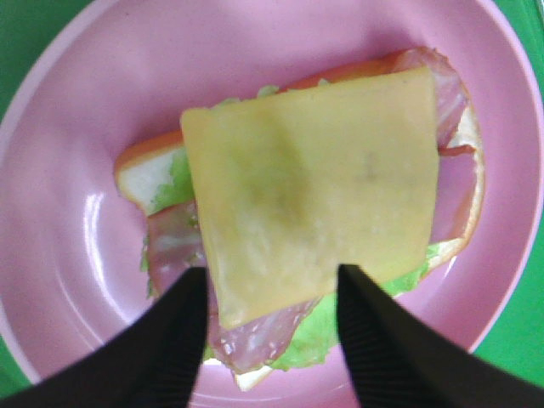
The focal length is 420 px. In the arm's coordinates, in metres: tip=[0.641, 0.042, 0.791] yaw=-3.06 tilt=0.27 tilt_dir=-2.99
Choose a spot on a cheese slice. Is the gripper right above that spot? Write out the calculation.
Cheese slice: pixel (314, 178)
Going straight down, the gripper lands at: (249, 253)
Gap right in the image ≈ 0.022 m
Gap up in the image ≈ 0.025 m
Image right, in the arm's axes = (cos(yaw), sin(yaw)) = (cos(-3.06), sin(-3.06)) = (-0.997, -0.082)
Image up, in the arm's axes = (-sin(yaw), cos(yaw)) = (0.082, -0.997)
Move = gap right × image right + gap up × image up = 0.022 × (-0.997, -0.082) + 0.025 × (0.082, -0.997) = (-0.020, -0.027) m
Target = tip + move = (0.641, 0.042) + (-0.020, -0.027) = (0.621, 0.015) m
Distance to move = √((-0.020)² + (-0.027)²) = 0.034 m
Lined up (within 0.02 m)? 0.034 ≥ 0.02, so no
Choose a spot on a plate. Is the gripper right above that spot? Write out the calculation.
Plate: pixel (112, 84)
Going straight down, the gripper lands at: (249, 253)
Gap right in the image ≈ -0.041 m
Gap up in the image ≈ 0.054 m
Image right, in the arm's axes = (cos(yaw), sin(yaw)) = (cos(-3.06), sin(-3.06)) = (-0.997, -0.082)
Image up, in the arm's axes = (-sin(yaw), cos(yaw)) = (0.082, -0.997)
Move = gap right × image right + gap up × image up = -0.041 × (-0.997, -0.082) + 0.054 × (0.082, -0.997) = (0.045, -0.050) m
Target = tip + move = (0.641, 0.042) + (0.045, -0.050) = (0.686, -0.008) m
Distance to move = √(0.045² + (-0.050)²) = 0.067 m
Lined up (within 0.02 m)? 0.067 ≥ 0.02, so no
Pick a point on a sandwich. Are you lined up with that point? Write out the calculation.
Sandwich: pixel (350, 163)
Going straight down, the gripper lands at: (249, 253)
Gap right in the image ≈ 0.035 m
Gap up in the image ≈ 0.030 m
Image right, in the arm's axes = (cos(yaw), sin(yaw)) = (cos(-3.06), sin(-3.06)) = (-0.997, -0.082)
Image up, in the arm's axes = (-sin(yaw), cos(yaw)) = (0.082, -0.997)
Move = gap right × image right + gap up × image up = 0.035 × (-0.997, -0.082) + 0.030 × (0.082, -0.997) = (-0.032, -0.033) m
Target = tip + move = (0.641, 0.042) + (-0.032, -0.033) = (0.609, 0.009) m
Distance to move = √((-0.032)² + (-0.033)²) = 0.046 m
Lined up (within 0.02 m)? 0.046 ≥ 0.02, so no
